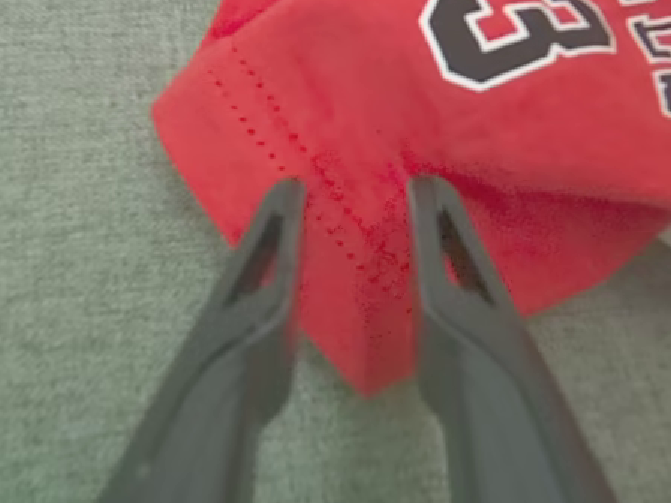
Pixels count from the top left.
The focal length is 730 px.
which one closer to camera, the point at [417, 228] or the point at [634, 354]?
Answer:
The point at [417, 228].
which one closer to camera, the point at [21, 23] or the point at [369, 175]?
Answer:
The point at [369, 175].
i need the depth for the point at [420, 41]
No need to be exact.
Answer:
~4 in.
